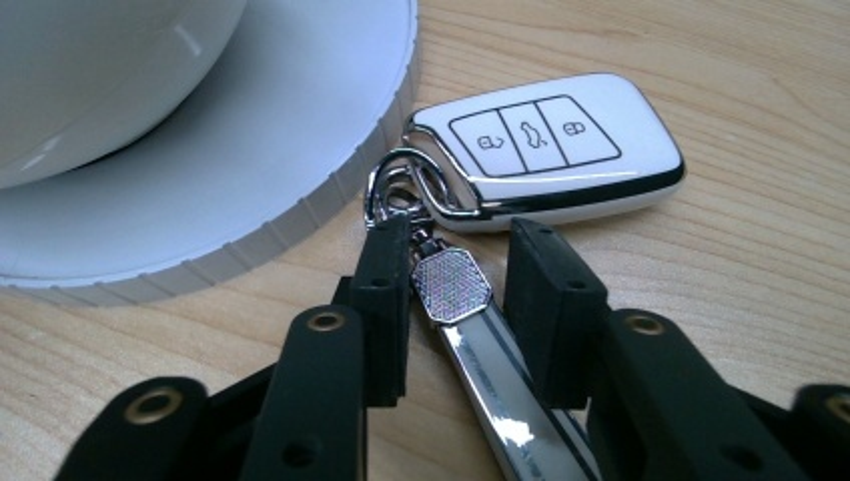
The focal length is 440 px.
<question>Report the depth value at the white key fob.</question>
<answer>About 10.6 centimetres</answer>
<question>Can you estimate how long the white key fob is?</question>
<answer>About 6.5 centimetres</answer>
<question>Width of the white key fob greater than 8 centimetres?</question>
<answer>Nope</answer>
